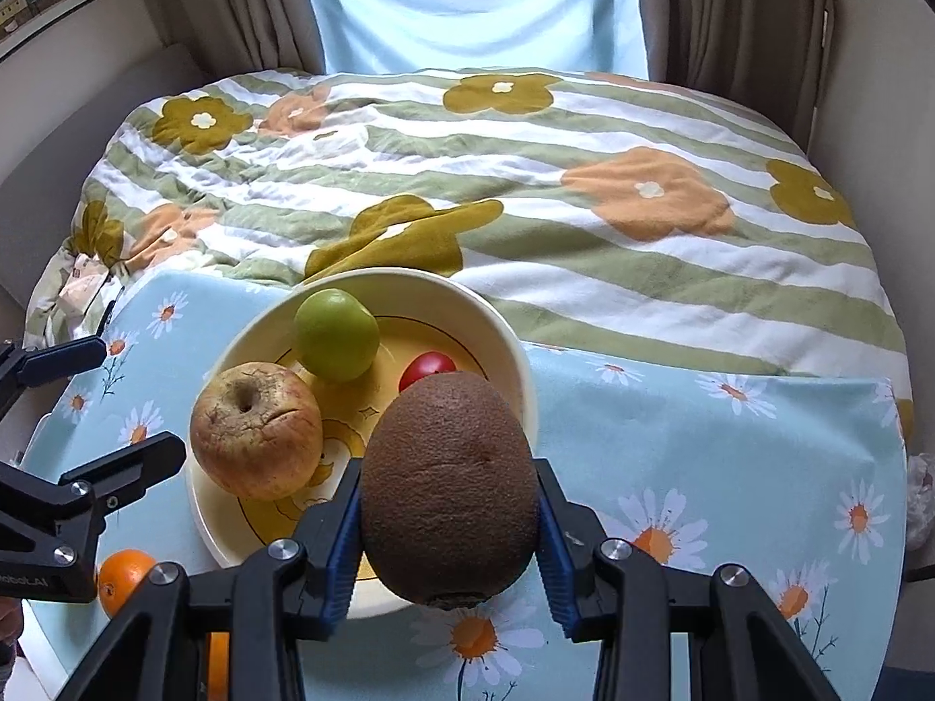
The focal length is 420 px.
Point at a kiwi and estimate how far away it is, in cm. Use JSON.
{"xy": [449, 479], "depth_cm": 9.2}
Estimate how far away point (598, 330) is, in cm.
46.1
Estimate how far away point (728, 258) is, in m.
0.47
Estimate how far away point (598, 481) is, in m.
0.20
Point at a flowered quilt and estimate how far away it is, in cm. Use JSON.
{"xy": [625, 217], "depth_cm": 52.4}
